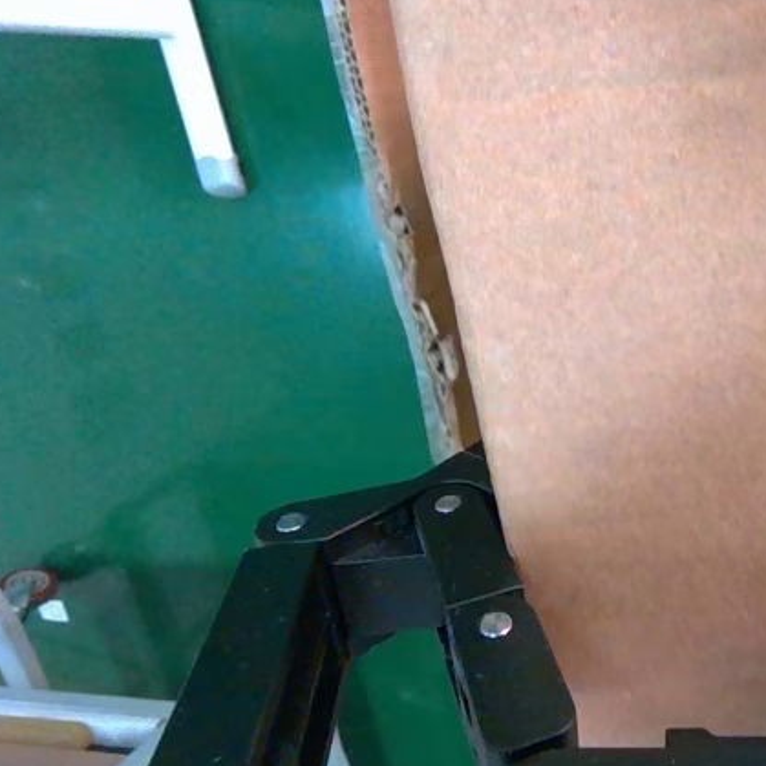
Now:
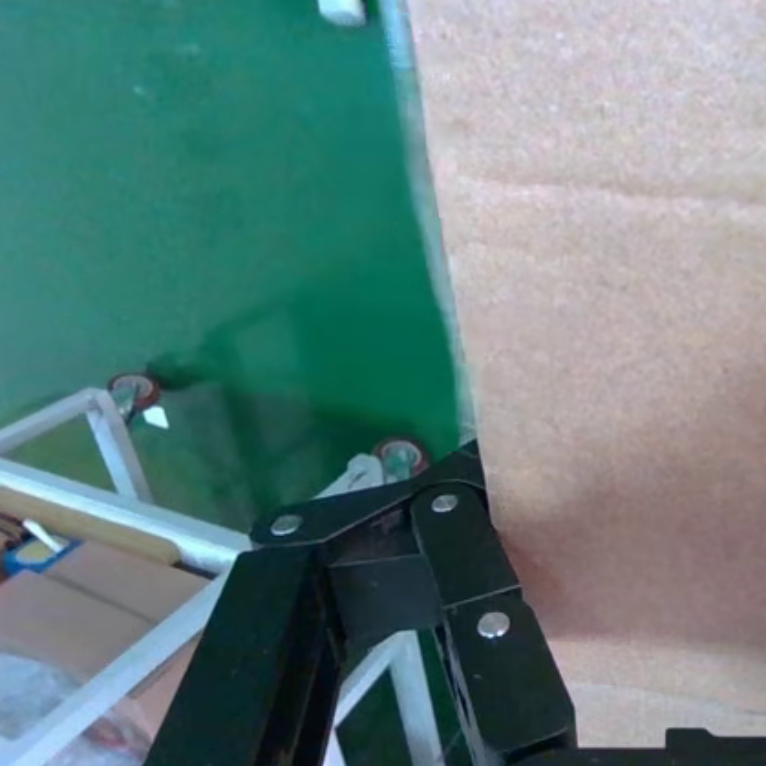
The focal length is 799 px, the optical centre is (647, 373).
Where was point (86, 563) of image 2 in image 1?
out of view
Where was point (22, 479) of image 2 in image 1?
out of view
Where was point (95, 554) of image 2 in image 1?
out of view
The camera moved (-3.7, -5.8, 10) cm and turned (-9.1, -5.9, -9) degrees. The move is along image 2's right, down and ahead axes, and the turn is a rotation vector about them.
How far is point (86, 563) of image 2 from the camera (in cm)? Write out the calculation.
Same point in image 1: out of view, so can't triangulate
Estimated depth ≈ 119.3 cm
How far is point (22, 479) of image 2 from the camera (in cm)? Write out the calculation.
Same point in image 1: out of view, so can't triangulate
Estimated depth ≈ 130.1 cm
